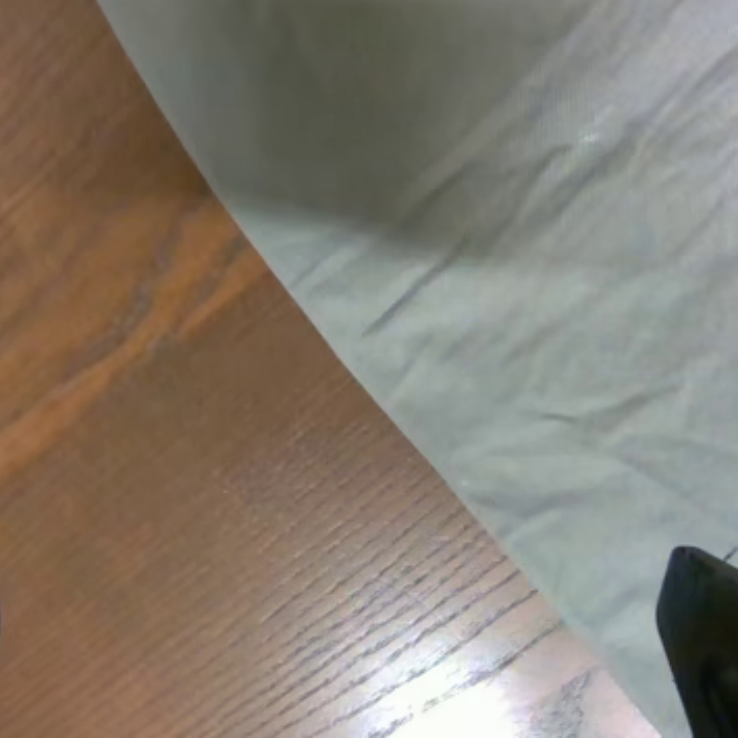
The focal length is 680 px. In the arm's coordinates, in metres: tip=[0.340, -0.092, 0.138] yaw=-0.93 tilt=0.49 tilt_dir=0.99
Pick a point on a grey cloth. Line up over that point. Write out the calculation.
Grey cloth: pixel (612, 204)
Where the gripper would land: (399, 470)
Offset right in the image ≈ 0.067 m
Offset up in the image ≈ 0.087 m
Image right, in the arm's axes = (cos(yaw), sin(yaw)) = (cos(-0.93), sin(-0.93)) = (0.598, -0.802)
Image up, in the arm's axes = (-sin(yaw), cos(yaw)) = (0.802, 0.598)
Move = offset right · image right + offset up · image up = 0.067 · (0.598, -0.802) + 0.087 · (0.802, 0.598) = (0.110, -0.002) m
Target = tip + move = (0.340, -0.092) + (0.110, -0.002) = (0.450, -0.094) m
Distance to move = √(0.110² + (-0.002)²) = 0.110 m
Lined up before the move (within 0.02 m)? 0.110 ≥ 0.02, so no
